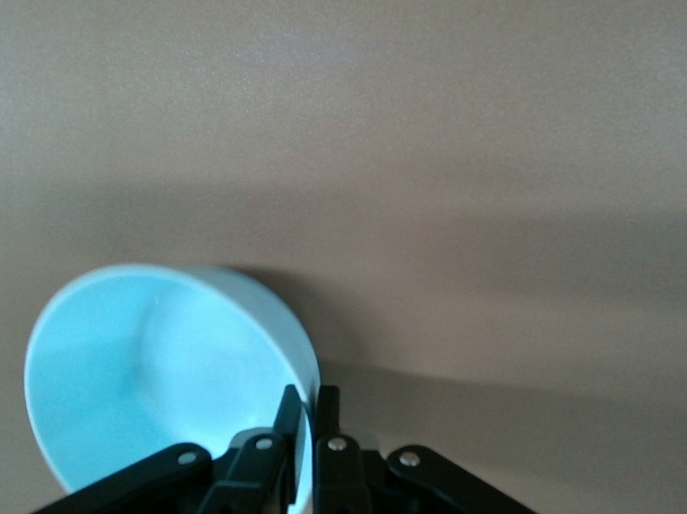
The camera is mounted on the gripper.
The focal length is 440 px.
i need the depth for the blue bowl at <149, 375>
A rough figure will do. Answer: 21 cm from the camera.
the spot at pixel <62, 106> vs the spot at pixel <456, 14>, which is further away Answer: The spot at pixel <62, 106> is the farther one.
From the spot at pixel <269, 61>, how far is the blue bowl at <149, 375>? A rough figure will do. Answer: Roughly 15 cm.
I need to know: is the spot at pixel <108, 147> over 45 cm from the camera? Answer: no
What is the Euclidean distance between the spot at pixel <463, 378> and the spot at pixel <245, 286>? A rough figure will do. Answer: About 9 cm apart.
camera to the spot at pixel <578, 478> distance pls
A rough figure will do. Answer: 17 cm or so.
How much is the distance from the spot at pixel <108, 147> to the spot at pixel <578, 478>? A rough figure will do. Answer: They're about 24 cm apart.
